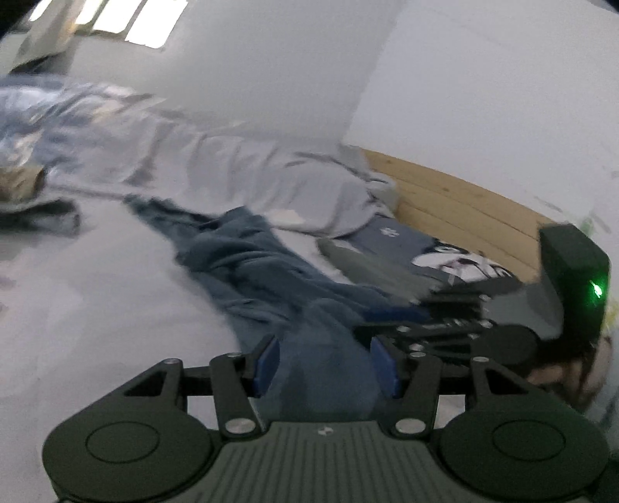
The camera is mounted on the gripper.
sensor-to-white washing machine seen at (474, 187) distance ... not in frame
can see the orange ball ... 0
depth at the spot at pixel (477, 86) ... 100.4 cm
the spot at pixel (319, 27) depth (from camera) ... 116.9 cm
